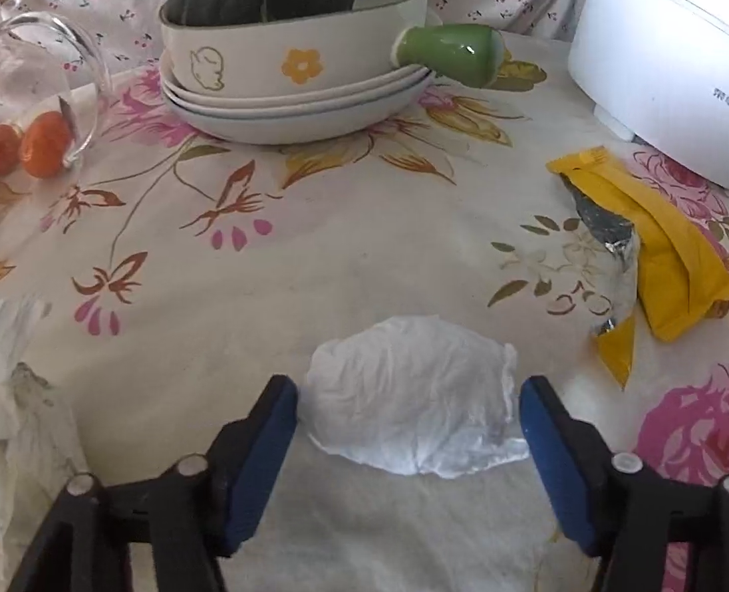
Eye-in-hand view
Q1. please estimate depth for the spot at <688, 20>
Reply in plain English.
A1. Somewhere near 14.6 centimeters.

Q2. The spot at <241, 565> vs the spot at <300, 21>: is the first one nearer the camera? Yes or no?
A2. yes

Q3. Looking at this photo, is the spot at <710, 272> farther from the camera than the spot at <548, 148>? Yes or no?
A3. no

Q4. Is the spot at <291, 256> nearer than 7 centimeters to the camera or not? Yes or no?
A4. no

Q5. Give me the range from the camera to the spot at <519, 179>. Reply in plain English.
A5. Roughly 19.7 centimeters.

